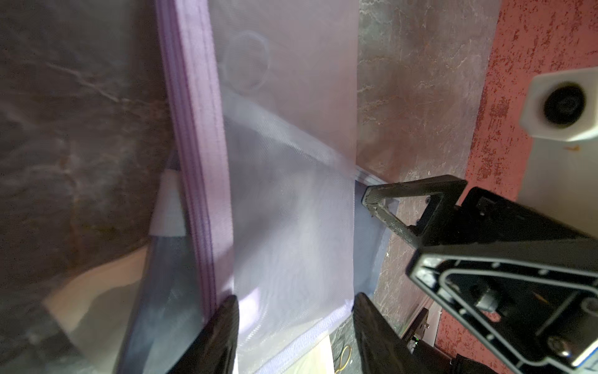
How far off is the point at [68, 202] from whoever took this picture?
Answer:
In this image, the depth of the point at [68, 202] is roughly 68 mm.
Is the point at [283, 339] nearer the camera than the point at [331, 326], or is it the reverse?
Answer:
Of the point at [283, 339] and the point at [331, 326], nearest the camera position is the point at [283, 339].
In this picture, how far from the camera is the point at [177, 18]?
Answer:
The point at [177, 18] lies at roughly 64 mm from the camera.
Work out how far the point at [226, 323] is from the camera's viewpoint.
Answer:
Measured from the camera, the point at [226, 323] is 79 mm away.
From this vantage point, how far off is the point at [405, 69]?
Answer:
The point at [405, 69] sits 205 mm from the camera.
